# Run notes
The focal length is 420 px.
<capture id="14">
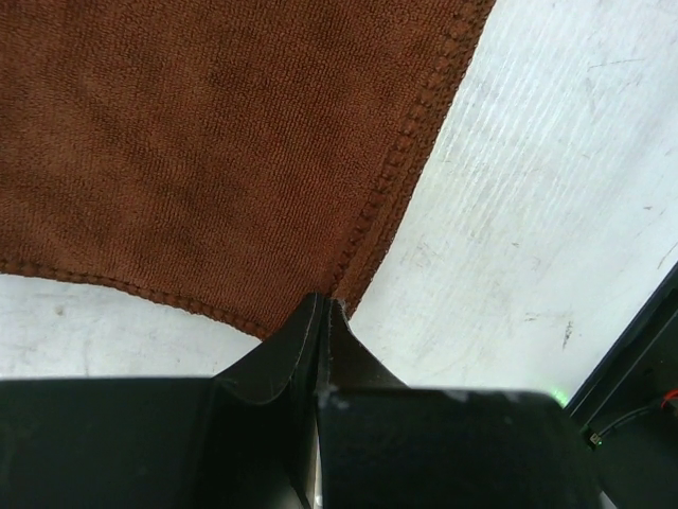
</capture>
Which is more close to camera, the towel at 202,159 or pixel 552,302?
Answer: The towel at 202,159
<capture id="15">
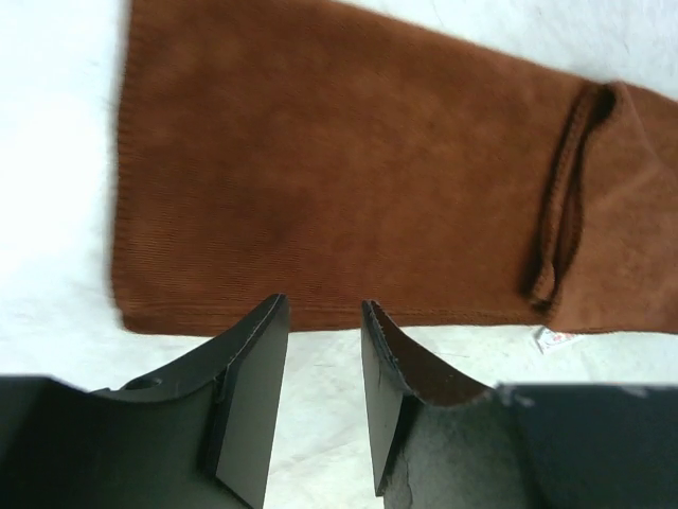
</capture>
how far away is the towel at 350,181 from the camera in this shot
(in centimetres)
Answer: Approx. 20.4cm
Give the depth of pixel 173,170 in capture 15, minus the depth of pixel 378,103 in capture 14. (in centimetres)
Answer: 4.3cm
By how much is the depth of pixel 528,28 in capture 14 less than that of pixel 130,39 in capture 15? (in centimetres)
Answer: 2.2cm
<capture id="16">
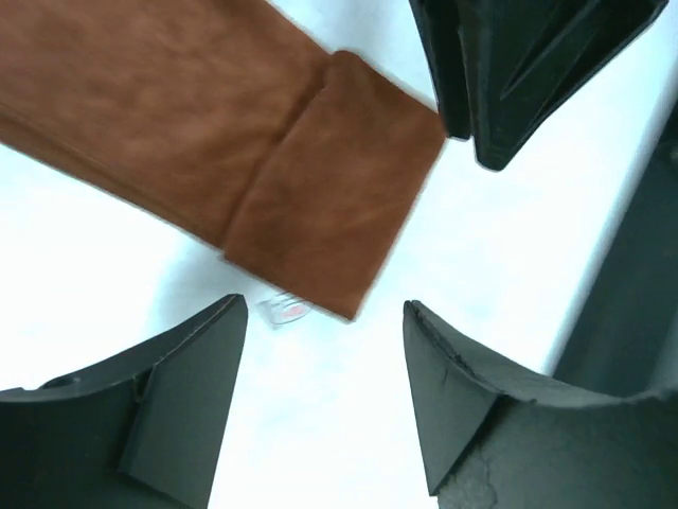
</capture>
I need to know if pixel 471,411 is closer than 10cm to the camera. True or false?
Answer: True
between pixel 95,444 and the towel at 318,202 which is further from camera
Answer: The towel at 318,202
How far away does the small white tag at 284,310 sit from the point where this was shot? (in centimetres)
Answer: Approx. 27.3cm
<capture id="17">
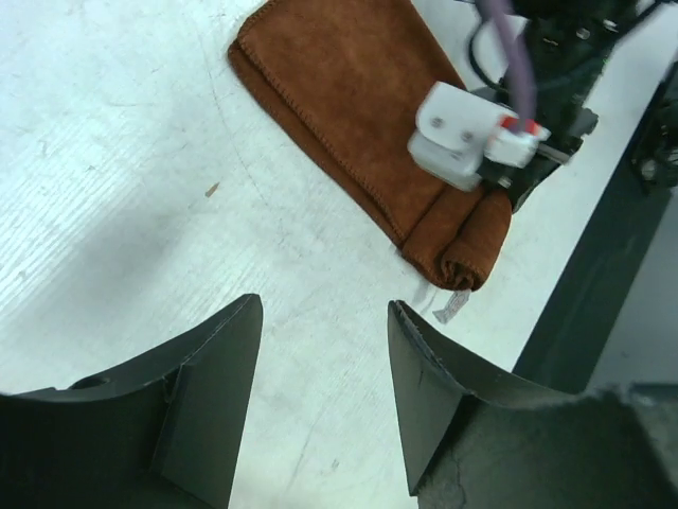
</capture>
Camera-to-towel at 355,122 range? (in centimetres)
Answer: Approx. 31.6cm
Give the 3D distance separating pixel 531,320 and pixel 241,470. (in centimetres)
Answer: Approx. 33.1cm
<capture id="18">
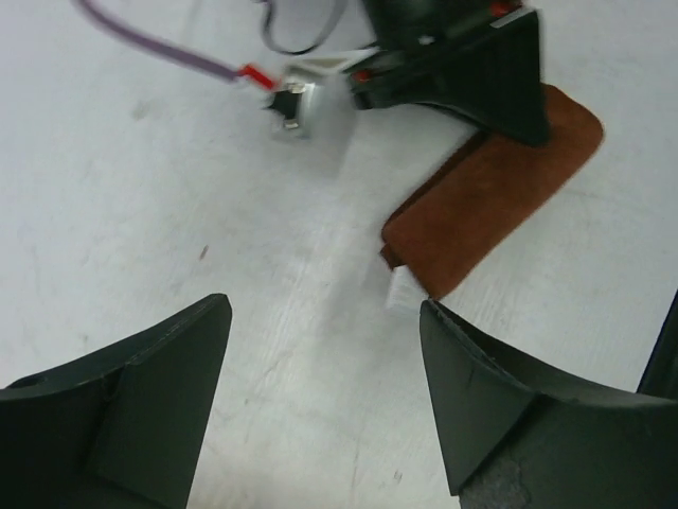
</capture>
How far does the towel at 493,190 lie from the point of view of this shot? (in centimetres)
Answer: Approx. 27.3cm
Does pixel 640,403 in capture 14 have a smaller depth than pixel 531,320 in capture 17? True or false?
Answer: True
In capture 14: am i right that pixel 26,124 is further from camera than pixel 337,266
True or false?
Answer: False
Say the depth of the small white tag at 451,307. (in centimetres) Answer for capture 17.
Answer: Approx. 38.6cm
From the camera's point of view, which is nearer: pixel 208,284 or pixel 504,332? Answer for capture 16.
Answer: Pixel 208,284
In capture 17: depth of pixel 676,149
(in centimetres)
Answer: Approx. 55.0cm
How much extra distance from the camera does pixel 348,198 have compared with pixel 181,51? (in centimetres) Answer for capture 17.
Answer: Approx. 6.7cm
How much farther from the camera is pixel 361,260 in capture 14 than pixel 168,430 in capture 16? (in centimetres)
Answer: 7.0cm
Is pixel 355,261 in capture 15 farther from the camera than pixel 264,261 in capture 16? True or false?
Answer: False
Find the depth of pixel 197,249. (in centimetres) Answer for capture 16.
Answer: Approx. 25.4cm
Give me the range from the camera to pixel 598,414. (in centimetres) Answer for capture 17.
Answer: Approx. 3.7cm
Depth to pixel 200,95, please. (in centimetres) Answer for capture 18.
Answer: Approx. 33.6cm
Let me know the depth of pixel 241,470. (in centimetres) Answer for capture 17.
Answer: Approx. 29.1cm
